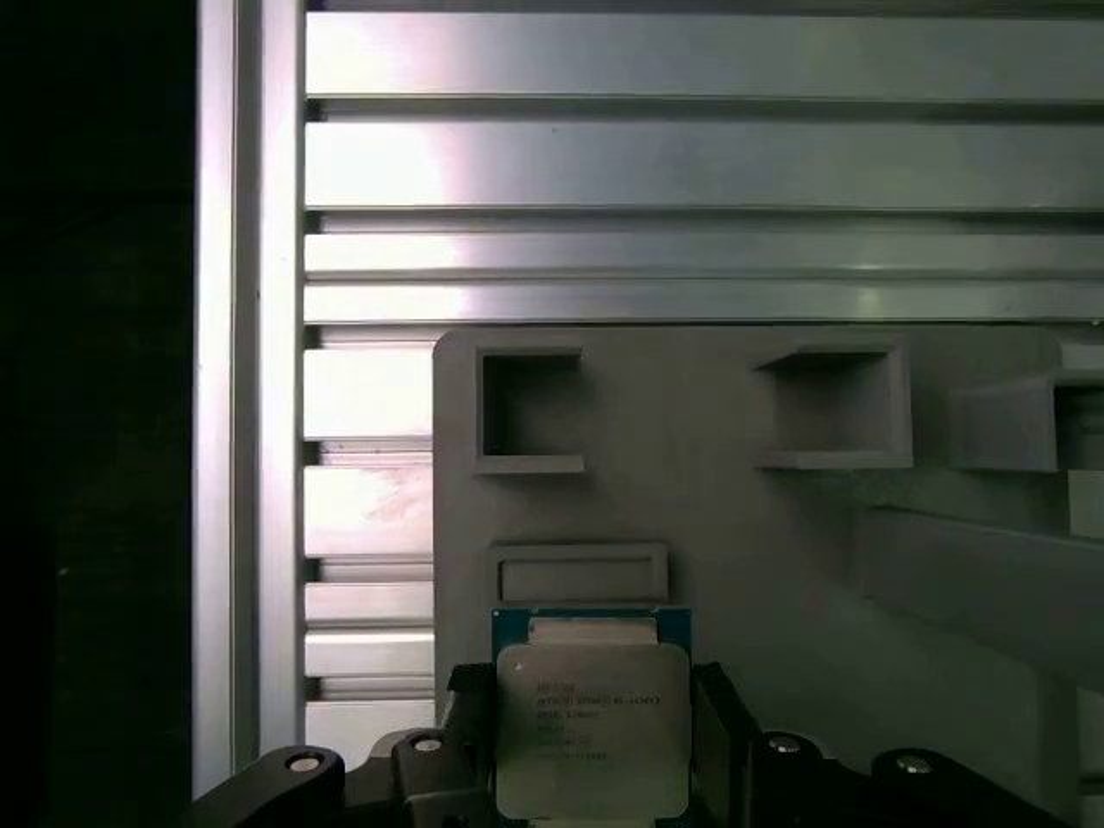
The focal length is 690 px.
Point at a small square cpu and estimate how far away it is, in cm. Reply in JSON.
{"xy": [592, 746], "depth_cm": 14.7}
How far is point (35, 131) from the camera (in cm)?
106.0
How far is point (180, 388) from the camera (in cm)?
106.3
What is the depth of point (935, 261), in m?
0.24
